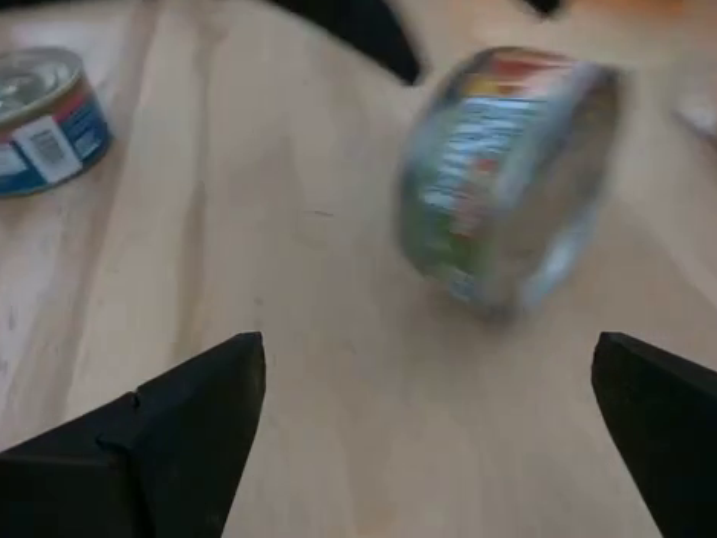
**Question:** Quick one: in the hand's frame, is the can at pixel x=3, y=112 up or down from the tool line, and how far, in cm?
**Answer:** 4.1 cm up

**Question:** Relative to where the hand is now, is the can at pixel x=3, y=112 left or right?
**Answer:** left

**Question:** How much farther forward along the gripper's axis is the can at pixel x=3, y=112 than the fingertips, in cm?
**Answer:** roughly 15.6 cm

